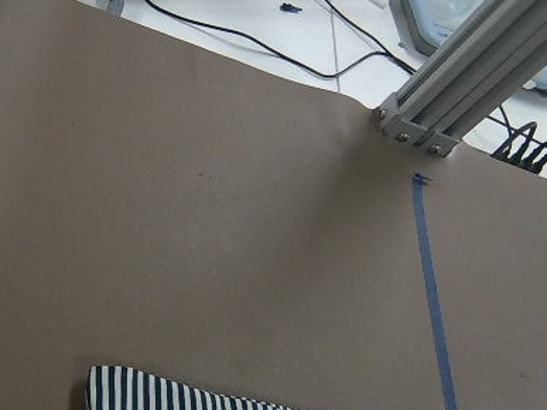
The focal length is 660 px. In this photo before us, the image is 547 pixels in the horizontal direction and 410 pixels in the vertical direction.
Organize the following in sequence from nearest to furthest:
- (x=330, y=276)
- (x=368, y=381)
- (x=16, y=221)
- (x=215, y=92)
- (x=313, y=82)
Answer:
(x=16, y=221), (x=368, y=381), (x=330, y=276), (x=215, y=92), (x=313, y=82)

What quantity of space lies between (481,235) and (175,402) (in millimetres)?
318

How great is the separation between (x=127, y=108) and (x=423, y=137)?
25.1 centimetres

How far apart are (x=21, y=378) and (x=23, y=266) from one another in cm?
6.3

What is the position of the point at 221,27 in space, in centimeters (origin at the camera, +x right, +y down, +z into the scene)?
(-5.7, -19.2, 71.7)

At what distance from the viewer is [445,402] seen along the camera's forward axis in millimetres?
444

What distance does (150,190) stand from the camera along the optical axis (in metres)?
0.418

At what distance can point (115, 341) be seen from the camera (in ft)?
1.155

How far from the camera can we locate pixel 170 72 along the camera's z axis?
0.485m

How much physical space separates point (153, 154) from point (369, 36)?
0.489m

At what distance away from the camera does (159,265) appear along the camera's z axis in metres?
0.391

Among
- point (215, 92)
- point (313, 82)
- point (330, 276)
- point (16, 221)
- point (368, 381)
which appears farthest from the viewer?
point (313, 82)

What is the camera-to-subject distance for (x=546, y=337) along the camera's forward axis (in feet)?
1.734

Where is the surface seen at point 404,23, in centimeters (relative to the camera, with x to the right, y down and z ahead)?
(17.1, -23.9, 90.2)

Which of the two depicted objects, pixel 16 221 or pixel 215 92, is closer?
pixel 16 221

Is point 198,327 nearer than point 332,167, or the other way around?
point 198,327

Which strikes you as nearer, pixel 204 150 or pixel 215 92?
pixel 204 150

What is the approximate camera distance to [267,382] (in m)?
0.387

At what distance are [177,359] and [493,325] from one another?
259mm

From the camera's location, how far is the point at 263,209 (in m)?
0.457

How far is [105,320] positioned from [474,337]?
0.274 metres

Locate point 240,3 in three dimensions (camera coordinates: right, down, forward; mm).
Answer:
(-38, -229, 757)

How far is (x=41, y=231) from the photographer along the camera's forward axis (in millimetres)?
365
